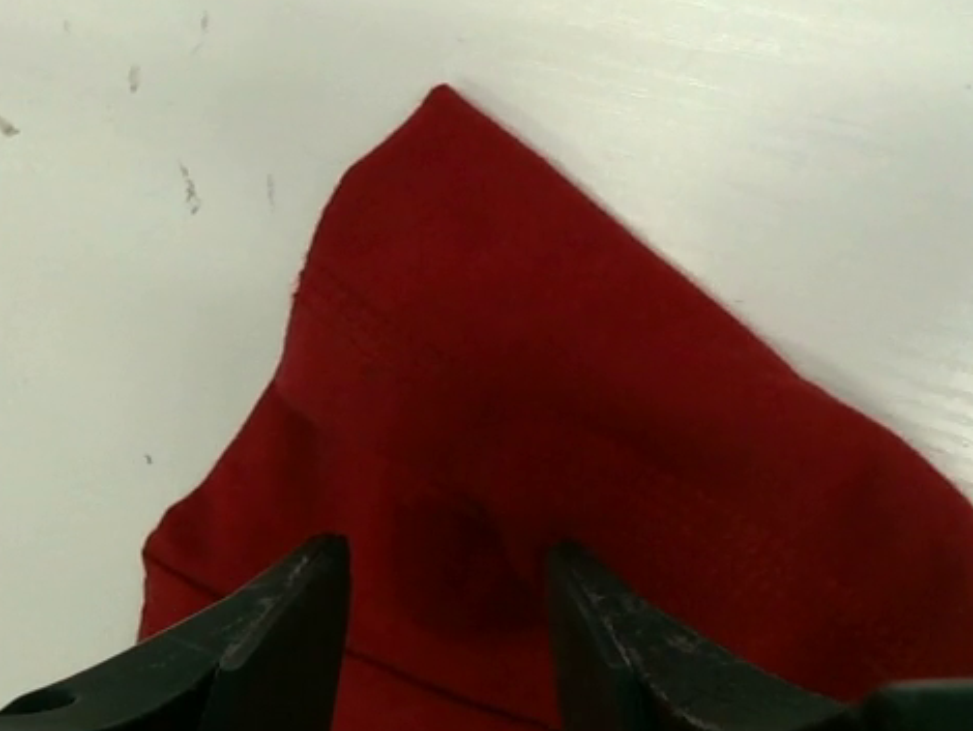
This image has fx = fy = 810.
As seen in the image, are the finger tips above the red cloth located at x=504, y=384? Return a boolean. False.
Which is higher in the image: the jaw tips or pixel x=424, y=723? The jaw tips.
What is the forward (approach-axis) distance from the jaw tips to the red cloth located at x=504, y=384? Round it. Approx. 1 in.
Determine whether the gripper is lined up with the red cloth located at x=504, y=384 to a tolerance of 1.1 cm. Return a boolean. false
